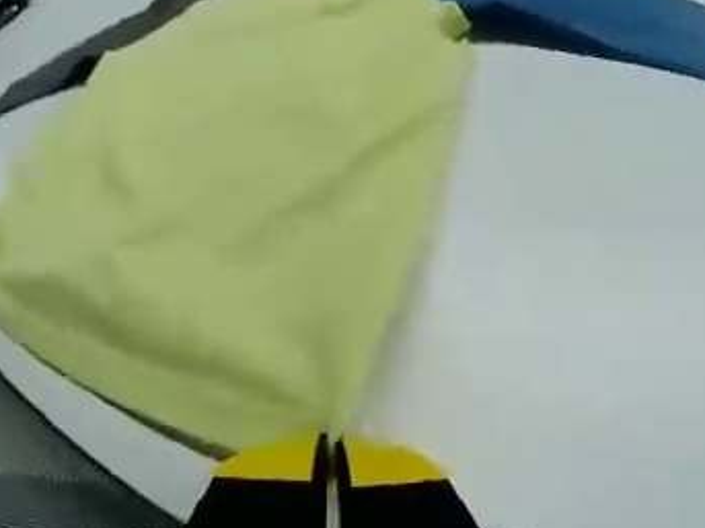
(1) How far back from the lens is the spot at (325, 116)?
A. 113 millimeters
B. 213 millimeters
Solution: B.
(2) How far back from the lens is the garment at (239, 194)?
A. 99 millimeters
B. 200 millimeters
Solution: B.
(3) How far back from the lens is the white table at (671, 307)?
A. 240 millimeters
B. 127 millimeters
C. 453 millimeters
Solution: B.
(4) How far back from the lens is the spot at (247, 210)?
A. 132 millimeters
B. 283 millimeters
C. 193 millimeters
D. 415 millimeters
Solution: C.
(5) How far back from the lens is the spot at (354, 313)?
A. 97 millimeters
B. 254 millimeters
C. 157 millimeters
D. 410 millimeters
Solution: C.
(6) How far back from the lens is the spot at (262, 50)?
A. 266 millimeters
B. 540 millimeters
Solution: A.
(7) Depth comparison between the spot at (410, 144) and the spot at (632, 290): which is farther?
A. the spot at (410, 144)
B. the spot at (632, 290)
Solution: A.
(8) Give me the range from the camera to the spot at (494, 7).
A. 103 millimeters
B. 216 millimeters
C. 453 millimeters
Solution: B.
